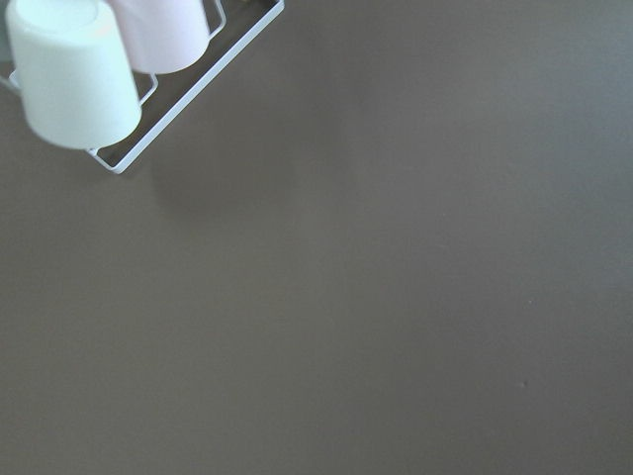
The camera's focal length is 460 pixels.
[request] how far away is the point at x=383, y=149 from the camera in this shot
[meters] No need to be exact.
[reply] 0.43 meters
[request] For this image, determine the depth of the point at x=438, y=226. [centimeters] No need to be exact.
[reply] 42 centimeters
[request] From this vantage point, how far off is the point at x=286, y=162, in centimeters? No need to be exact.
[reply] 42 centimeters
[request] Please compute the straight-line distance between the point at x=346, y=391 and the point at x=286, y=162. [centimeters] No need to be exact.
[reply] 21 centimeters
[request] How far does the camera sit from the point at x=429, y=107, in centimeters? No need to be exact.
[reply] 43 centimeters
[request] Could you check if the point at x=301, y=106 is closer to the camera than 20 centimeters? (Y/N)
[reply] N
